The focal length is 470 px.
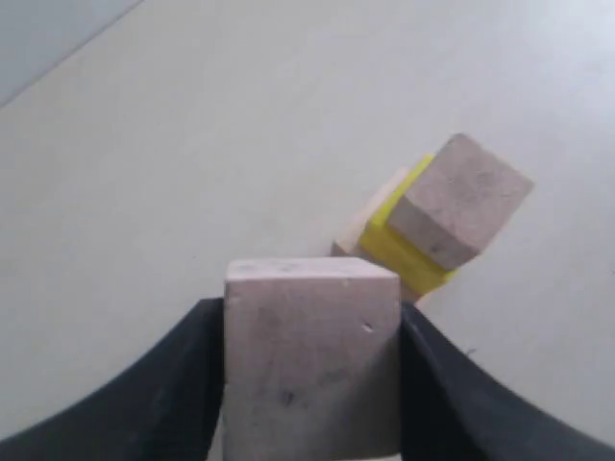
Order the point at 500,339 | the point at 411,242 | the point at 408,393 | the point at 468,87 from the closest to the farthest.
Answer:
the point at 408,393 < the point at 411,242 < the point at 500,339 < the point at 468,87

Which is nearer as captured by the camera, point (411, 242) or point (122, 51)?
point (411, 242)

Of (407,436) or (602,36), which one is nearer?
(407,436)

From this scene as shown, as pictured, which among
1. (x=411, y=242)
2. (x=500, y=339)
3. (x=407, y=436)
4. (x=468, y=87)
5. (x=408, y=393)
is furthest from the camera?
(x=468, y=87)

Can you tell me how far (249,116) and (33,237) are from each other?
22.8 centimetres

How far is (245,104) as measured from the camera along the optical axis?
47.4cm

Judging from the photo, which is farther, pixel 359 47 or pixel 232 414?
pixel 359 47

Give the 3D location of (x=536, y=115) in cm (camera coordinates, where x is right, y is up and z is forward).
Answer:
(22.6, 9.1, 46.6)

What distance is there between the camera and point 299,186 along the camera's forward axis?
0.448 metres

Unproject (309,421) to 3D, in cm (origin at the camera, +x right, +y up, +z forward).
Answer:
(0.1, -4.6, 10.4)

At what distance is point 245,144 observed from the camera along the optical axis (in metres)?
0.461

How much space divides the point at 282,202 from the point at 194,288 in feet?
0.364

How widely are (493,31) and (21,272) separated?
1.684ft

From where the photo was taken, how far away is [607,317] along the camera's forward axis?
409mm

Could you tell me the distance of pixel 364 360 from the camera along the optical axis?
0.104 meters

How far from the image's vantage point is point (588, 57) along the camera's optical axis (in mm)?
485

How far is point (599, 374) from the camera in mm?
396

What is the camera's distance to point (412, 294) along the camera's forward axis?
0.334 meters

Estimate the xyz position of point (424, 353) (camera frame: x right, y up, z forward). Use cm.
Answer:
(2.3, -2.8, 9.1)

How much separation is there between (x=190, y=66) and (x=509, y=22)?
13.17 inches

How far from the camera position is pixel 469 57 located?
487mm

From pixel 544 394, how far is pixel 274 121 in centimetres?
33.8

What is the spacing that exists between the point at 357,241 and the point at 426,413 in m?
0.247
